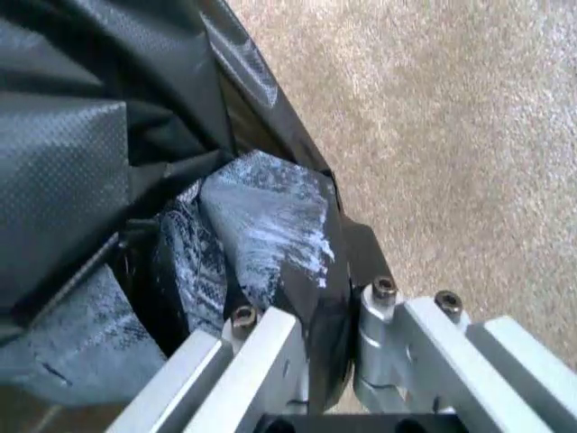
The surface at <460, 342> — depth, in millimeters? Number only.
69
Which is farther out, the surface at <496, 161> or the surface at <358, 288>?
surface at <496, 161>
For my depth test, please say which of the surface at <419, 189> and the surface at <223, 128> is the farther object.
surface at <419, 189>
How far does the surface at <496, 161> sit from the surface at <358, 288>, in millimeters? Number only.
250
The surface at <412, 78> is how far from the camera, in millimeters? Number only.
305
